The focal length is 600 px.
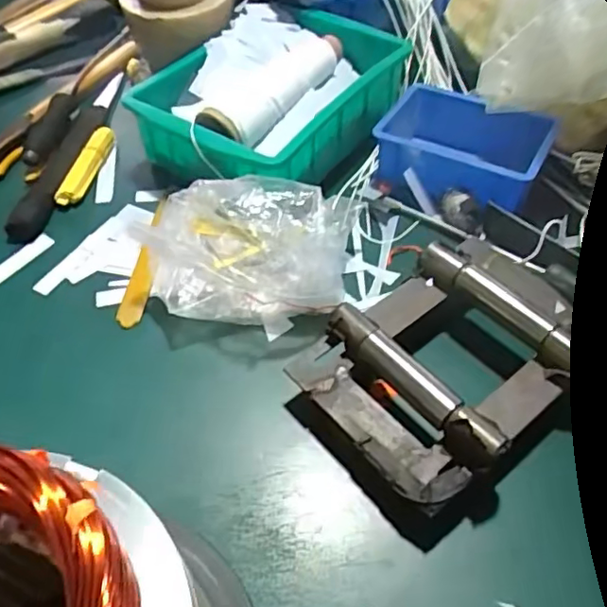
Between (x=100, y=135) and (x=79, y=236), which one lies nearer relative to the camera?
(x=79, y=236)

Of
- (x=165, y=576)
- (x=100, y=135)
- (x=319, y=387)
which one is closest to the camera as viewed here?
(x=165, y=576)

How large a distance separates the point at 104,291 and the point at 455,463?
0.305 m

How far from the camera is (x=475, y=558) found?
0.350 meters

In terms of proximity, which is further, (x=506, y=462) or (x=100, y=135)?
(x=100, y=135)

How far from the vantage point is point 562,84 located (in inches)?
18.55

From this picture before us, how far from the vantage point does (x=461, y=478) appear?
0.348m

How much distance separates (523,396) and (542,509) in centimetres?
6.8

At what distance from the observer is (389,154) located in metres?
0.535

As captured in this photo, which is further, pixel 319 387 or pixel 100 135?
pixel 100 135

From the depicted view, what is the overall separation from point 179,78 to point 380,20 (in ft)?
0.741

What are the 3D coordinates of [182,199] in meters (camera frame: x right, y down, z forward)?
(-0.087, -0.075, 0.431)

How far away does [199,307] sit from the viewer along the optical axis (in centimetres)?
44.5

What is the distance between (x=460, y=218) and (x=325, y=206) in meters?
0.118

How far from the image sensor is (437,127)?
55.6 centimetres

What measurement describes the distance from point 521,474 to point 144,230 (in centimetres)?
30.9

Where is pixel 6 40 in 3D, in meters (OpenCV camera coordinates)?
(-0.338, -0.299, 0.681)

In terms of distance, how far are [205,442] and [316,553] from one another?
10.7 centimetres

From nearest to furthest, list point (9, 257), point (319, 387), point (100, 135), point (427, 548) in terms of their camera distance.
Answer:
point (427, 548)
point (319, 387)
point (9, 257)
point (100, 135)

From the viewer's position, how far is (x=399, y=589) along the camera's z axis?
1.119 feet

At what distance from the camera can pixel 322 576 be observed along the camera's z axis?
347 mm

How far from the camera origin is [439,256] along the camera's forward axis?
43.8 cm

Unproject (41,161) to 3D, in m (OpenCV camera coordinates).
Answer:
(-0.248, -0.135, 0.566)
